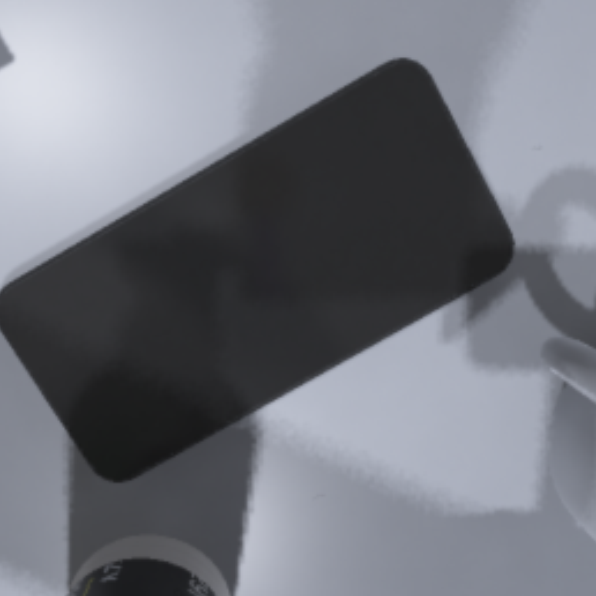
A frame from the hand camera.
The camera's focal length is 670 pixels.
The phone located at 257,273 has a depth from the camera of 21.4 cm.
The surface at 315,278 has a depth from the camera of 21.5 cm.
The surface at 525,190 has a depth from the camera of 22.3 cm.
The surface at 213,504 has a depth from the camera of 23.5 cm.
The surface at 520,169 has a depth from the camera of 22.1 cm.
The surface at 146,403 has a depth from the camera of 21.9 cm.
